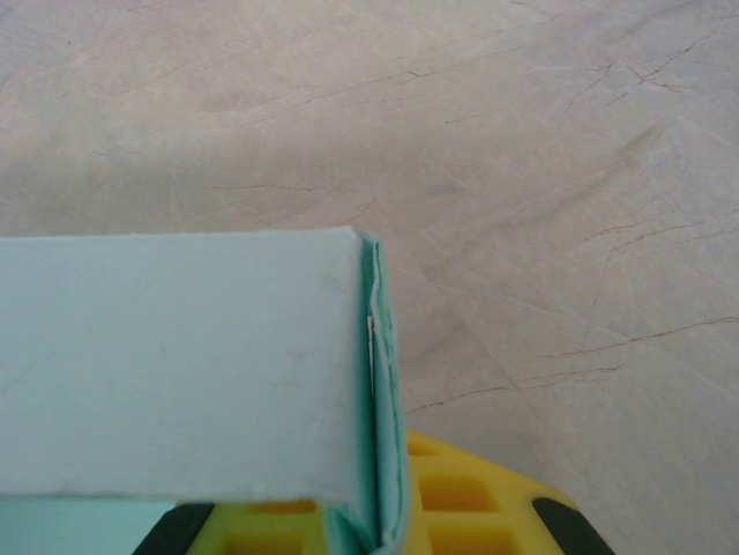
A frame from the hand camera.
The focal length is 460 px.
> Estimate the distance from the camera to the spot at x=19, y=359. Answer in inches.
Depth: 2.6 inches.
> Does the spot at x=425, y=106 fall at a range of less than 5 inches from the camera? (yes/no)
No
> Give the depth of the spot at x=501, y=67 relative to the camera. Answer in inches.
Somewhere near 7.3 inches.
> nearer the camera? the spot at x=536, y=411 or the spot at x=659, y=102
The spot at x=536, y=411, by the look of it.
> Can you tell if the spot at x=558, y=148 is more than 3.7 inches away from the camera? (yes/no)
Yes
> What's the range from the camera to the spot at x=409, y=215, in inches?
The depth is 6.7 inches.
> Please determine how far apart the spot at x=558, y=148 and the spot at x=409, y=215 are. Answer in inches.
About 2.3 inches apart.
